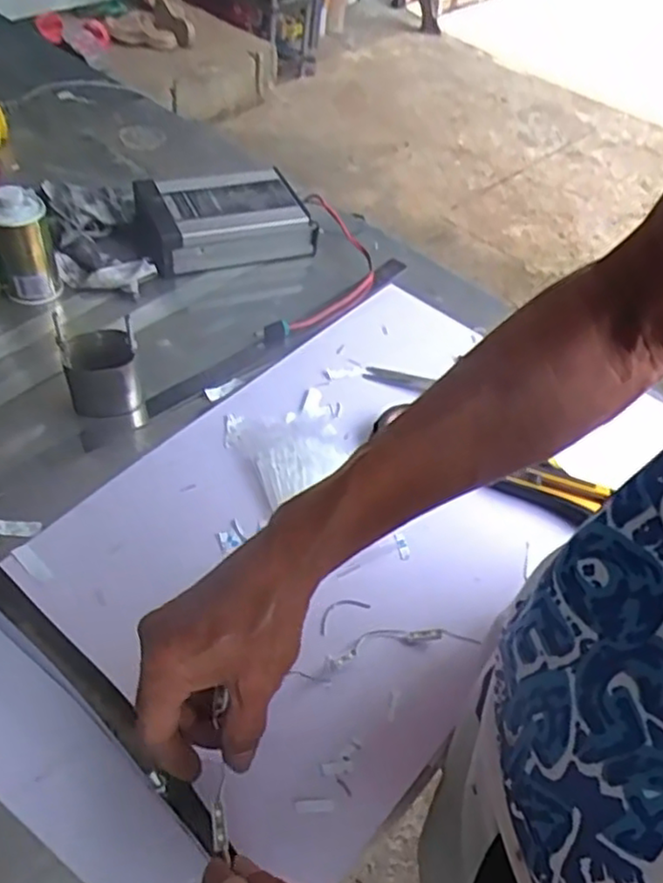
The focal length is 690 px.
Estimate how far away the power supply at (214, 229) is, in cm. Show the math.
Edge pixels: (137, 239), (316, 223)
True span ≈ 20.2 cm
Span in pixels = √((316 − 137)² + (239 − 223)²) = 180 px
Depth = focal length × true span / span in pixels = 690 × 20.2 / 180 = 77.4 cm
